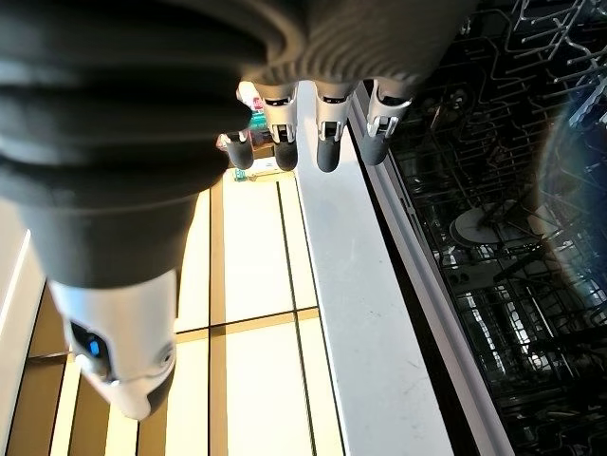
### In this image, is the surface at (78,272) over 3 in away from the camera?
no

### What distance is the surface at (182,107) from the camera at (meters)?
0.055

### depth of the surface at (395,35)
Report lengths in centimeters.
6.8

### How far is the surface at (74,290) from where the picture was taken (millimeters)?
63

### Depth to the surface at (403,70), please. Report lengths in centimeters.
8.1

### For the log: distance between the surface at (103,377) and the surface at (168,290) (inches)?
1.1

